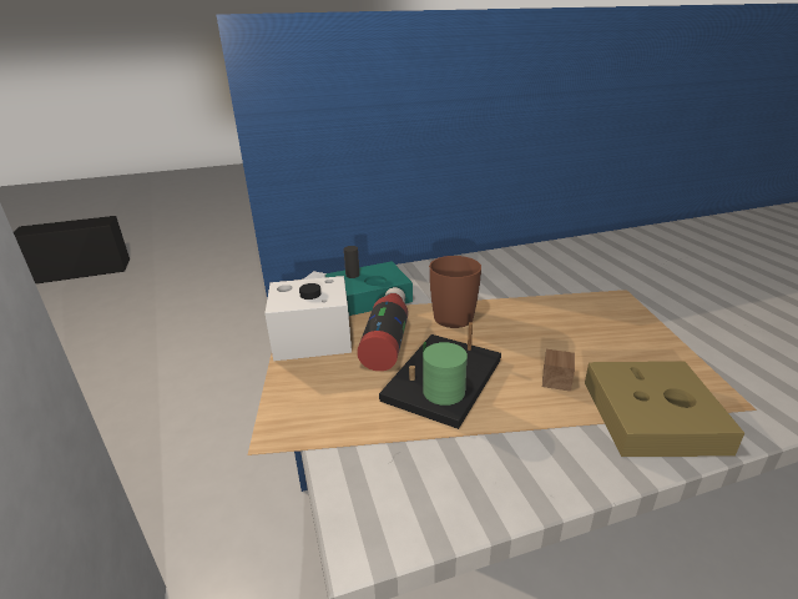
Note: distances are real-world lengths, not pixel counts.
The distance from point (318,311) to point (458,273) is 22.1 centimetres.
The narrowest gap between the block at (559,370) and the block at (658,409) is 1.5 centimetres.
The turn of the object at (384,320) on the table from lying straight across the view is 82 degrees.
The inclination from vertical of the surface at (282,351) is 0 degrees.
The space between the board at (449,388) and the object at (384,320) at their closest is 1.0 centimetres.
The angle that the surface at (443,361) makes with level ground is 1 degree.
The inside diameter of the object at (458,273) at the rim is 6.8 centimetres.
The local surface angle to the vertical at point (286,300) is 90 degrees.
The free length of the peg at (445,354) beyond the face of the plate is 5.0 centimetres.
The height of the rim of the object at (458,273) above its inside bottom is 7.8 centimetres.
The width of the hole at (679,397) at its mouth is 3.0 centimetres.
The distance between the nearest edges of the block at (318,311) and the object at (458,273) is 11.7 centimetres.
